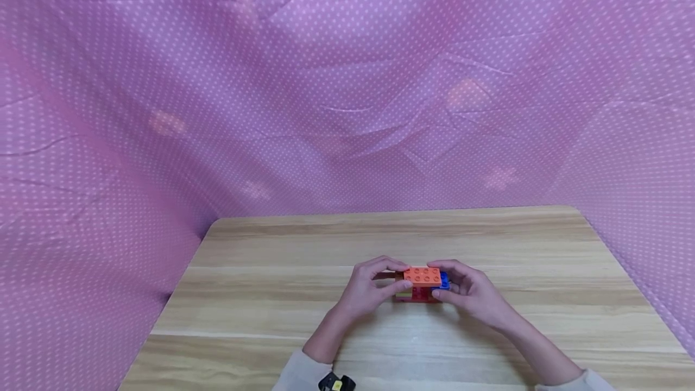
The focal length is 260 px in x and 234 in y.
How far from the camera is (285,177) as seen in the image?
0.655 metres

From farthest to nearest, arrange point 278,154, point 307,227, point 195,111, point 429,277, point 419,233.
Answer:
1. point 307,227
2. point 419,233
3. point 278,154
4. point 195,111
5. point 429,277

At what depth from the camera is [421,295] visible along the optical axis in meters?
0.539

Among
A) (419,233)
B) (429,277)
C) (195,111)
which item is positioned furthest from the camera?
(419,233)

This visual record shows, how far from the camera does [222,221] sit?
2.644 feet

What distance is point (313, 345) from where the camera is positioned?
17.05 inches

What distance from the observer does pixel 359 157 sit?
23.71 inches

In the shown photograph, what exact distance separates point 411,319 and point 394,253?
0.566ft

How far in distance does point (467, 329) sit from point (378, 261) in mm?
229

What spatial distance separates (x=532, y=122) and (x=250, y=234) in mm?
743

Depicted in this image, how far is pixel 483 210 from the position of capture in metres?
0.703

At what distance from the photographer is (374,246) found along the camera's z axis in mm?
670

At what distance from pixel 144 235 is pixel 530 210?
916 mm

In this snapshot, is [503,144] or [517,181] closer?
[503,144]

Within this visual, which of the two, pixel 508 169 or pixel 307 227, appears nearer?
pixel 508 169

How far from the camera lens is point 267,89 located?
0.486 meters

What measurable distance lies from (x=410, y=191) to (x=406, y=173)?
6.8cm

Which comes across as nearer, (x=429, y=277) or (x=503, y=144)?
(x=429, y=277)

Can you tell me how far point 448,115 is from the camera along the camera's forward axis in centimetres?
52.2

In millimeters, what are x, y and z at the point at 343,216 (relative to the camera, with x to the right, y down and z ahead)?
(-25, 65, 756)

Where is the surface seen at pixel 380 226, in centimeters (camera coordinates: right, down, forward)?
(7.6, 9.1, 69.8)

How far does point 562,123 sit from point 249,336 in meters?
0.794

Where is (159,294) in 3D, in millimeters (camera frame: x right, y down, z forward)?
(-447, 252, 604)
